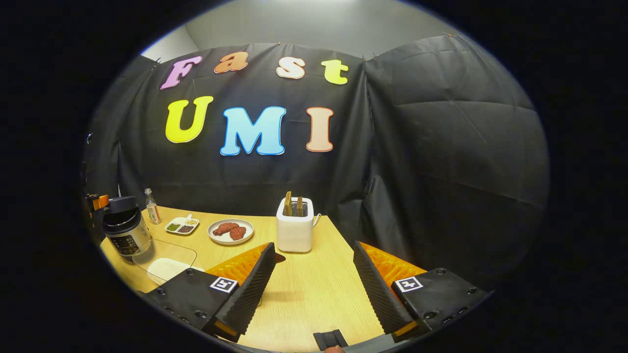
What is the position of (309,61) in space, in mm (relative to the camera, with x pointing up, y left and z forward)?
(962, 39, 811)

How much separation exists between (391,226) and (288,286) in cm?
64.7

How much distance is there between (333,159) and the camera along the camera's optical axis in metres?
0.974

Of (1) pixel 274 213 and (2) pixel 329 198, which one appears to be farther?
(2) pixel 329 198

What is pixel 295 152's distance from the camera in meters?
0.881

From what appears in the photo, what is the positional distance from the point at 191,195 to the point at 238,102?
26.44 inches

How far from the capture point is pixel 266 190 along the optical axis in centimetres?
85.5

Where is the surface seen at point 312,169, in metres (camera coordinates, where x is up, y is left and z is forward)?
(0.073, 0.018, 0.935)

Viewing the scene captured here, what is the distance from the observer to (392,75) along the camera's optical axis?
686mm

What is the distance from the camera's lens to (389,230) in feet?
2.468

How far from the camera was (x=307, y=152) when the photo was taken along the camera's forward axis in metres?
0.907

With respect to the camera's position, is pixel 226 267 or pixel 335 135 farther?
pixel 335 135

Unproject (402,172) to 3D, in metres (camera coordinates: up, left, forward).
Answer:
(0.047, -0.452, 0.728)

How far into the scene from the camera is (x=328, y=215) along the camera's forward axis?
3.415ft

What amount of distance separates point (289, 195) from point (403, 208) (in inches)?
22.81

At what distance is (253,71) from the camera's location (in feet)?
2.303

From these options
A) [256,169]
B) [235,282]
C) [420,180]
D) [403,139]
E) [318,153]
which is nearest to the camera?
[235,282]

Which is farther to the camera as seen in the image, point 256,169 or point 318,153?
point 318,153

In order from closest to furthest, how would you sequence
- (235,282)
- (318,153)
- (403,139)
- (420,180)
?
(235,282), (420,180), (403,139), (318,153)

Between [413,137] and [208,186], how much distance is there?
1129mm

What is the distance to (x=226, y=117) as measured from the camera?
0.714m

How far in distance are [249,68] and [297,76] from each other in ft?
1.075

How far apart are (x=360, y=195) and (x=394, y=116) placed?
59.5 centimetres
